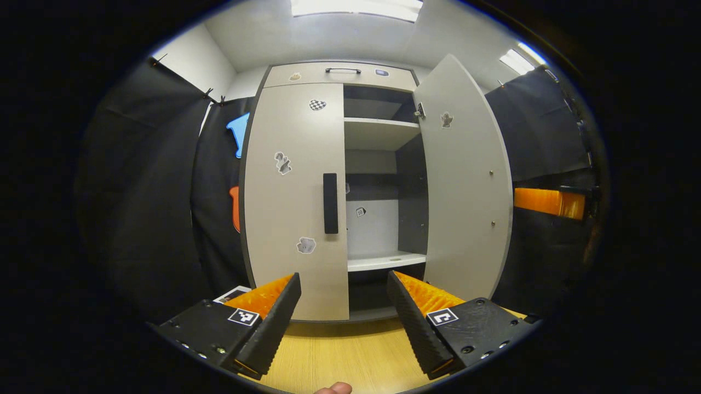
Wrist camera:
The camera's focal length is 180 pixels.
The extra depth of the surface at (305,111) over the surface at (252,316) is 32.1 centimeters.
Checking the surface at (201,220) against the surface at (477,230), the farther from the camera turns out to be the surface at (201,220).
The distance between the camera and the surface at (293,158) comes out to 37.6 centimeters.
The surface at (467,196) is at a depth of 29.1 centimeters.
